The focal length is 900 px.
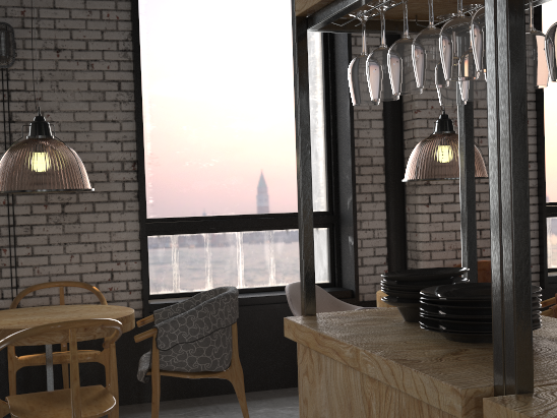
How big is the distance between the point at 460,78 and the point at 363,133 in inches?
183

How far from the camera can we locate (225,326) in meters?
4.89

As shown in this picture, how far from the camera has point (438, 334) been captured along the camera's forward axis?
2376mm

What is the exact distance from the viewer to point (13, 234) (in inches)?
238

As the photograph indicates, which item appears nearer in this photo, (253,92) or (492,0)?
(492,0)

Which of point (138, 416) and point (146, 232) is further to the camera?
point (146, 232)

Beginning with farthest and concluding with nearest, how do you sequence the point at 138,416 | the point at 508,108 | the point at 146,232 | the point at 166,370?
the point at 146,232 > the point at 138,416 > the point at 166,370 > the point at 508,108

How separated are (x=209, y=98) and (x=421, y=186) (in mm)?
1694

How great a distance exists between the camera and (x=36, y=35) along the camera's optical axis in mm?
6074

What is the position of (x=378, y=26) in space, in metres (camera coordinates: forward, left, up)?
(2.89, -0.32, 0.58)

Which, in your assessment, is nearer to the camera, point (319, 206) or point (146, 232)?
point (146, 232)

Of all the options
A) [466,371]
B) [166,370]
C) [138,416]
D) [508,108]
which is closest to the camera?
[508,108]

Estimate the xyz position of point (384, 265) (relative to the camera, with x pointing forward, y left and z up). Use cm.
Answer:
(683, -81, -43)

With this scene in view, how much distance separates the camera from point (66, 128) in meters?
6.14

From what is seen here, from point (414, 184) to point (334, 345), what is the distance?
437 centimetres

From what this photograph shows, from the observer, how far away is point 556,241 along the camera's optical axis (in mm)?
7616

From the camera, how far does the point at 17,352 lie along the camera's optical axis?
19.7 ft

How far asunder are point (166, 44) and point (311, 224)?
4.11 meters

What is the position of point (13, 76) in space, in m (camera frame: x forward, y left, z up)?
(6.03, 1.75, 0.87)

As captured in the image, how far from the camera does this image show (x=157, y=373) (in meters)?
4.75

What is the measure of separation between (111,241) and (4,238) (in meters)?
0.70

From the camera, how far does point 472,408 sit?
172 centimetres

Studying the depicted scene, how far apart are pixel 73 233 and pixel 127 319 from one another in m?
1.52
